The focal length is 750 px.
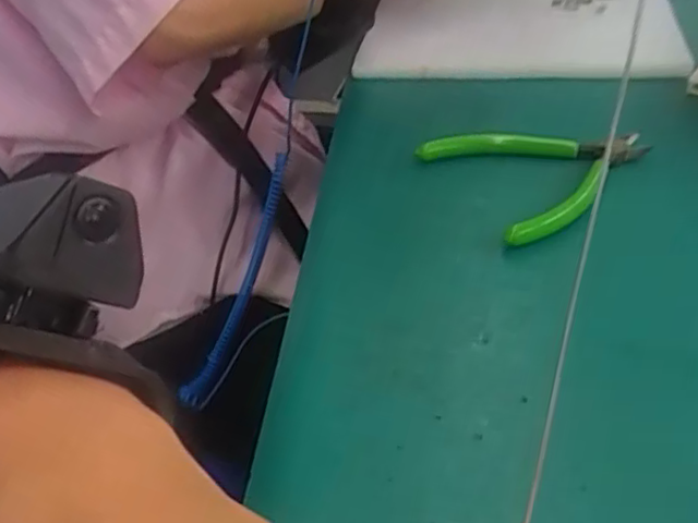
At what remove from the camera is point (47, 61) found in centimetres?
52.3

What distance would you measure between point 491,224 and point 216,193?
281 mm

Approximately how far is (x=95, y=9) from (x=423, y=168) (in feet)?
0.680

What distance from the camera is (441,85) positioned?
50.3 cm

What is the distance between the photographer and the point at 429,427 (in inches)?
10.25

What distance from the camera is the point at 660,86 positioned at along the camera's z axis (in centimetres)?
46.3

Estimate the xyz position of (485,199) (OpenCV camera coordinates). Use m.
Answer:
(0.069, -0.031, 0.376)

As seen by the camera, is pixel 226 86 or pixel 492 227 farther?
pixel 226 86

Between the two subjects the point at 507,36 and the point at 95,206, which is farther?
the point at 507,36

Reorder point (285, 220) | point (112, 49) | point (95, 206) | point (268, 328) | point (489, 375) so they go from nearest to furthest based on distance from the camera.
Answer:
point (95, 206), point (489, 375), point (112, 49), point (268, 328), point (285, 220)

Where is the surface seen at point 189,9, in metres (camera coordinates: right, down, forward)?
(-0.089, -0.141, 0.417)

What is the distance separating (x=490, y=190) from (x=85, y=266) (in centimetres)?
25.2

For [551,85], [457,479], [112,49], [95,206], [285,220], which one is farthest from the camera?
[285,220]

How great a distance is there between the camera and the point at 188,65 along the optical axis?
58.3 centimetres

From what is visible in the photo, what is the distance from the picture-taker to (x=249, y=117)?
63.0 centimetres

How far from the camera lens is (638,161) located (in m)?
0.387

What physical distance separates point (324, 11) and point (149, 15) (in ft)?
0.369

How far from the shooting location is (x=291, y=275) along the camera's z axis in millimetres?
611

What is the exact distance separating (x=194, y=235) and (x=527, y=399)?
359 mm

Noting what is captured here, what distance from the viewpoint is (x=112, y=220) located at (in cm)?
17.4

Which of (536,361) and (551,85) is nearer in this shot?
(536,361)

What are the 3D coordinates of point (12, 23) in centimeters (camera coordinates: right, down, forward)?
(-23.3, -16.5, 51.7)

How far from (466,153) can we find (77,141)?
0.298 meters
